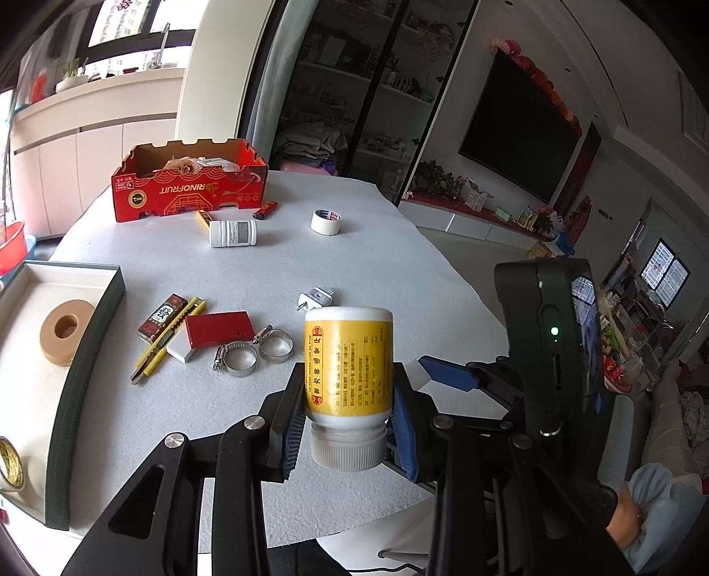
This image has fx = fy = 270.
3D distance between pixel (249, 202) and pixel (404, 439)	500 mm
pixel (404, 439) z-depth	77 mm
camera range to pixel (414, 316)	376 mm
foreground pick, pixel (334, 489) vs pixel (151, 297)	pixel (334, 489)
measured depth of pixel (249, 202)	469 mm
